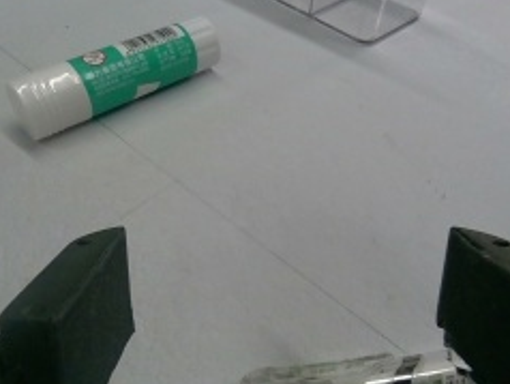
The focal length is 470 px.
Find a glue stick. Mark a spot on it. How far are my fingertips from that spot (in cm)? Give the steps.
Where the fingertips would meet: at (279, 266), depth ≈ 11.2 cm
Glue stick: at (76, 89), depth ≈ 19.0 cm
Ahead = object depth - fingertip depth = 19.0 - 11.2 = 7.8 cm
Right of the fingertips ≈ -7.7 cm
Down from the fingertips ≈ -6.7 cm
Total distance = √(ahead² + right² + down²) = √(7.8² + (-7.7)² + (-6.7)²) = 12.8 cm
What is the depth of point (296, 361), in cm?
14.2
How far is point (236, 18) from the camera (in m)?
0.274
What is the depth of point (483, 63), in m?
0.253
